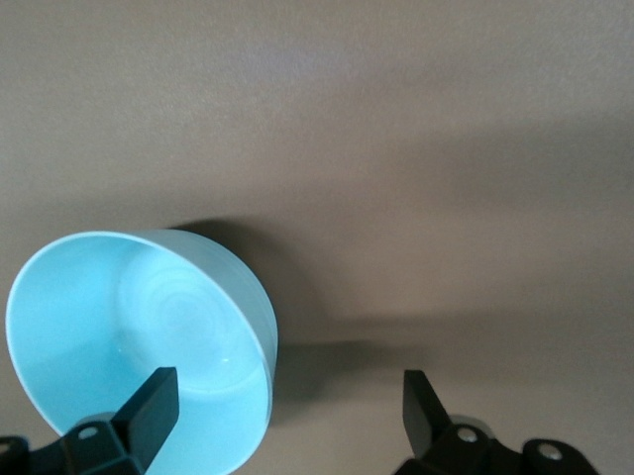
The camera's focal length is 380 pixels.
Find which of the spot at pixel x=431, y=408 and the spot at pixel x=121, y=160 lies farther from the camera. spot at pixel x=121, y=160
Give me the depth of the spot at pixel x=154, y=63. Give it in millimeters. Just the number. 161
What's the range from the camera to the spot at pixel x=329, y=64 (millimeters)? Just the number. 148
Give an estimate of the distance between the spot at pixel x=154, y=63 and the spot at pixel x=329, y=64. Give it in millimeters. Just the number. 75
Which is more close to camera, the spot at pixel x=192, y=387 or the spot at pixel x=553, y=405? spot at pixel x=553, y=405
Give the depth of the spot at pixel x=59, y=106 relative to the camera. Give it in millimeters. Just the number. 175
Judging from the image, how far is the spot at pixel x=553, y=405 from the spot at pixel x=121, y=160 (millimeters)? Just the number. 227
